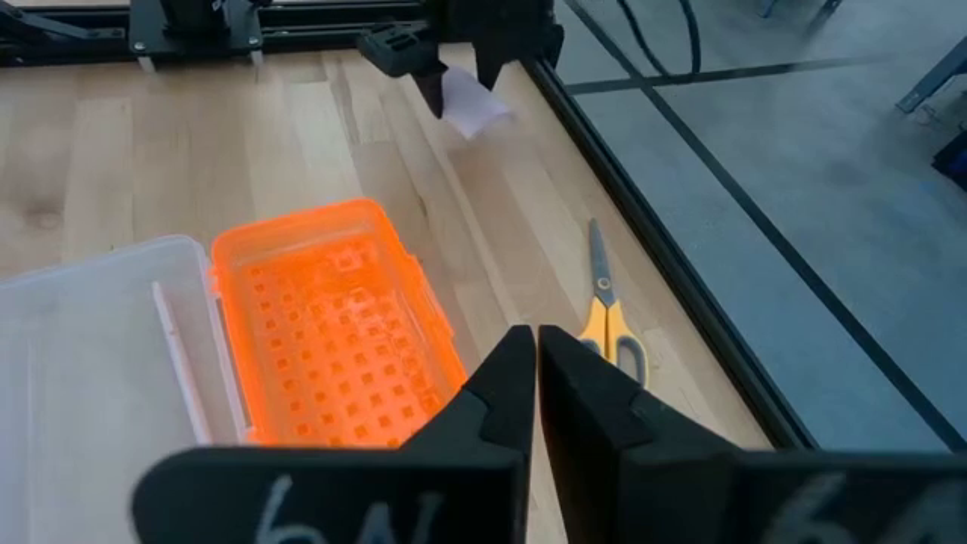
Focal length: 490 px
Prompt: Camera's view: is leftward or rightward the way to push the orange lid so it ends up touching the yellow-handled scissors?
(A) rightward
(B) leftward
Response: A

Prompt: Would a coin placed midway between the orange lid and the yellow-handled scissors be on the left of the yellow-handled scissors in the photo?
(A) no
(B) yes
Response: B

